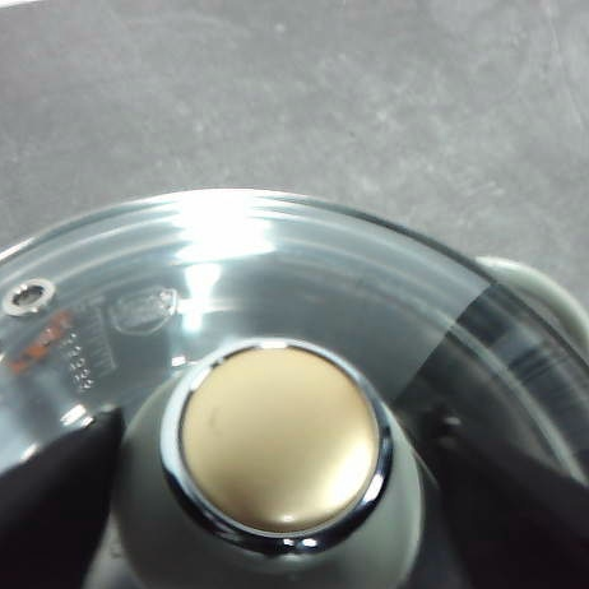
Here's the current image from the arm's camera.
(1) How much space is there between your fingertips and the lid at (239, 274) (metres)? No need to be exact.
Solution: 0.09m
